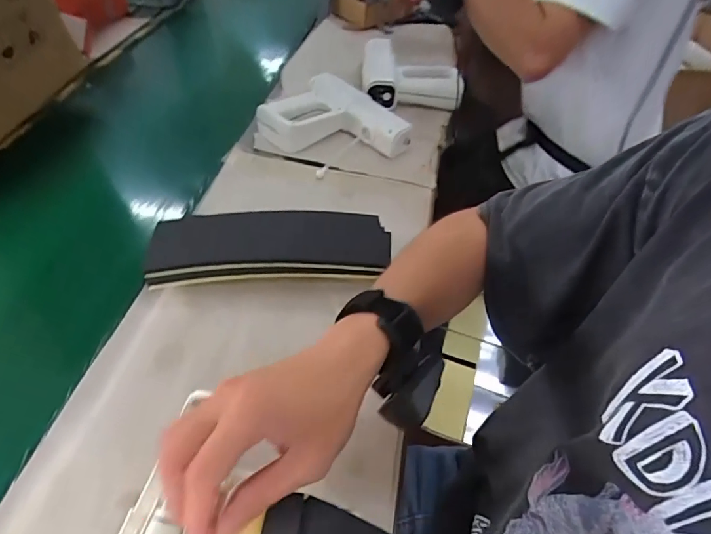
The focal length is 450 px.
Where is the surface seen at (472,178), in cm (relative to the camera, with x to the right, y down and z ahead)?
(28.7, -21.9, 115.0)

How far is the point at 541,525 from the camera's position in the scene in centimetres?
34.4

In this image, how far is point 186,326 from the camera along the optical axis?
521 millimetres

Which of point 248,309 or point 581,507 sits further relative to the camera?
point 248,309

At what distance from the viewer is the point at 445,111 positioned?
864mm

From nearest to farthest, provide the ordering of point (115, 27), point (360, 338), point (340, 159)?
point (360, 338) → point (340, 159) → point (115, 27)

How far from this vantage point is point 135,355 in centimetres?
49.4

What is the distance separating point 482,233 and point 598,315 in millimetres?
115

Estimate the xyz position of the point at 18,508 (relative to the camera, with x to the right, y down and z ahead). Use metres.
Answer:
(-0.299, 0.214, 0.380)

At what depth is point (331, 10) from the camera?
111.5 centimetres

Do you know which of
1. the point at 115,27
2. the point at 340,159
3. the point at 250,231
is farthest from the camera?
the point at 115,27

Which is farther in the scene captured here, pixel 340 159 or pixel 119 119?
pixel 119 119

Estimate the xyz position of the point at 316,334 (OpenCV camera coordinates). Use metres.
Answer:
(-0.049, 0.082, 0.544)

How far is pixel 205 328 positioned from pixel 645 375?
1.408 ft

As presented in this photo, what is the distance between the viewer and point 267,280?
0.551 metres

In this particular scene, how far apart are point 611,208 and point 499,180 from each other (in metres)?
0.926

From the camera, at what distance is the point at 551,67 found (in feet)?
2.530

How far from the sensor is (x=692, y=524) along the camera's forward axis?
0.755 ft

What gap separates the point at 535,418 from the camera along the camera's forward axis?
44.1 cm

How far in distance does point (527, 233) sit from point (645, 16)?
1.849 feet

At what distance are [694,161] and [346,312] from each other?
0.765ft

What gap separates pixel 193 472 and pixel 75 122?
3.241 feet

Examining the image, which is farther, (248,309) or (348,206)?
(348,206)
